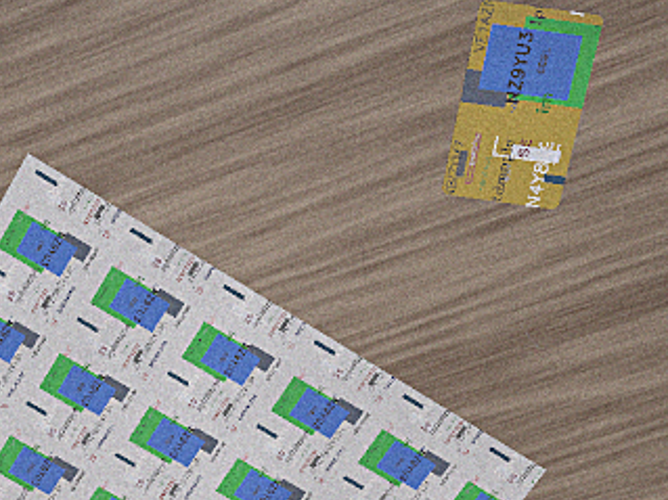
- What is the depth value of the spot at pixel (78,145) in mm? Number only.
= 321
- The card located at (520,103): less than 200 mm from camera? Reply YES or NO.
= NO
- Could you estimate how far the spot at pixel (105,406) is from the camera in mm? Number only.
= 346
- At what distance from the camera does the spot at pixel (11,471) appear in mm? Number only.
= 345
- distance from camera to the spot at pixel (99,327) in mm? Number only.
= 338
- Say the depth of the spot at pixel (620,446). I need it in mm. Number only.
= 385
